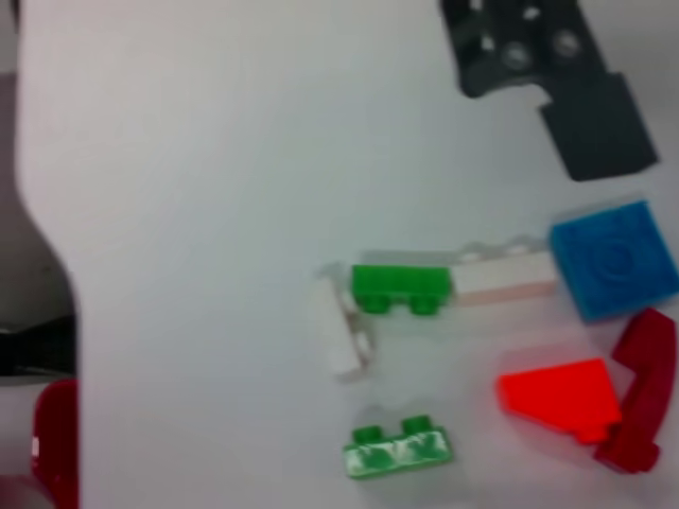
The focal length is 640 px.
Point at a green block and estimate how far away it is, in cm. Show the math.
Pixel: (373, 455)
Opposite edges: (344, 457), (447, 436)
Span in the image = sqrt((447 - 344)^2 + (457 - 436)^2) = 105 px
Physical span ≈ 3.2 cm
Depth = focal length * physical span / span in the image = 640 * 3.2 / 105 = 19.5 cm
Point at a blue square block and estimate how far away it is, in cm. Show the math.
Pixel: (611, 255)
Opposite edges: (594, 216), (636, 309)
Span in the image = sqrt((636 - 594)^2 + (309 - 216)^2) = 102 px
Physical span ≈ 3.2 cm
Depth = focal length * physical span / span in the image = 640 * 3.2 / 102 = 20.1 cm
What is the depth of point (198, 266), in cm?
23.0
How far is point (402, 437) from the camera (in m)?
0.19
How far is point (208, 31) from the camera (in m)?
0.26
